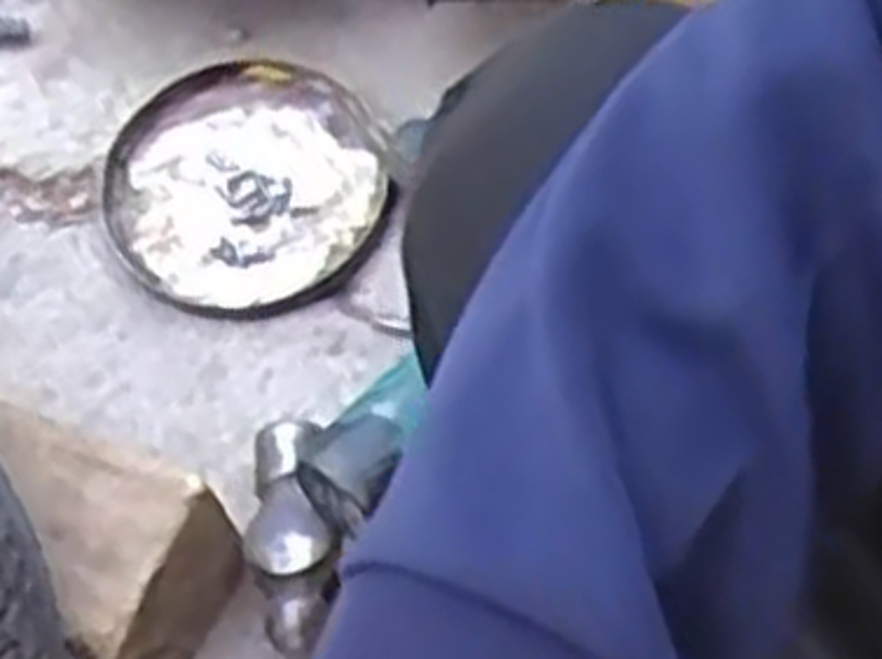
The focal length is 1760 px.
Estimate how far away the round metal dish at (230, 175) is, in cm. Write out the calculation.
Edge pixels: (100, 191), (398, 191)
Actual span: about 15.3 cm
Apparent span = 398 - 100 = 298 px
Depth = focal length * actual span / apparent span = 1760 * 15.3 / 298 = 90.4 cm
